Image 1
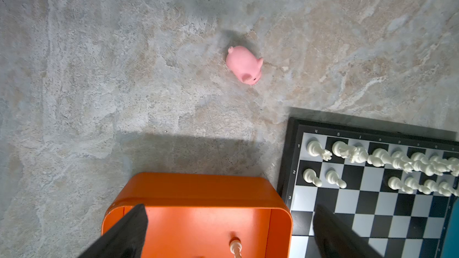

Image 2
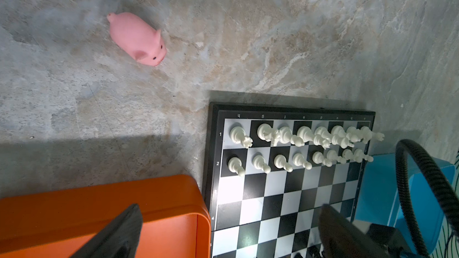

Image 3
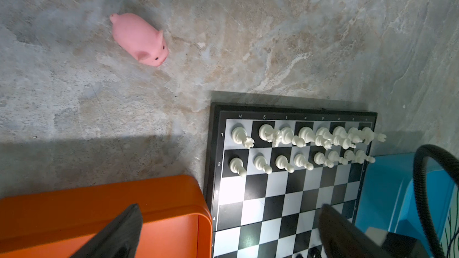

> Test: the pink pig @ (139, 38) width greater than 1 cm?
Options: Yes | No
Yes
